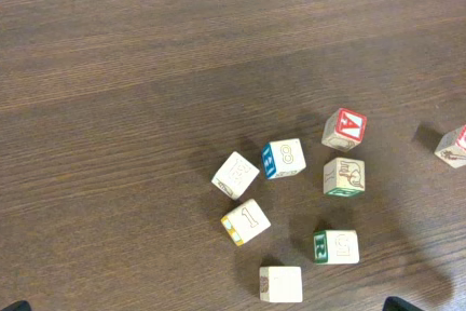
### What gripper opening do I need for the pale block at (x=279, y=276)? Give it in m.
0.036 m, roughly.

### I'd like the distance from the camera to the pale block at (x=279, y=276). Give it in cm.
Estimated at 30.8 cm.

